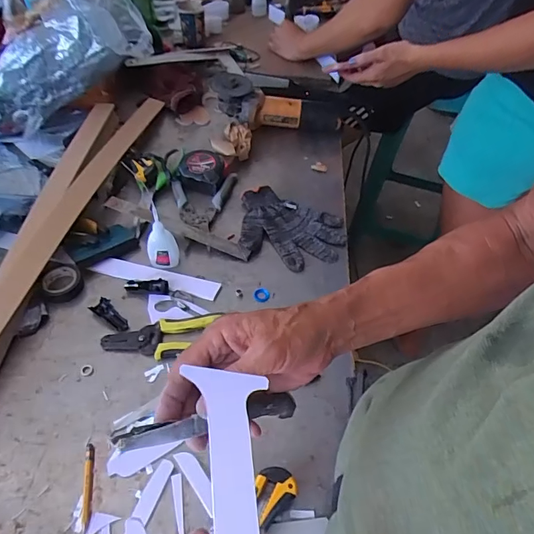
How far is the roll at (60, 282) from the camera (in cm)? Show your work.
Opposite edges: (40, 284), (84, 284)
Real span ≈ 6.4 cm
Apparent span = 84 - 40 = 44 px
Focal length ≈ 430 px
Depth = focal length × real span / apparent span = 430 × 6.4 / 44 = 62.5 cm
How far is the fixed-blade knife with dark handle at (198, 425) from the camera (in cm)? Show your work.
Opposite edges: (111, 439), (294, 400)
Real span ≈ 13.4 cm
Apparent span = √((294 - 111)² + (439 - 400)²) = 187 px
Depth = focal length × real span / apparent span = 430 × 13.4 / 187 = 30.8 cm
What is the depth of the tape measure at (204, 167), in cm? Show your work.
Opposite edges: (178, 167), (225, 167)
Real span ≈ 8.6 cm
Apparent span = 225 - 178 = 47 px
Depth = focal length × real span / apparent span = 430 × 8.6 / 47 = 78.7 cm
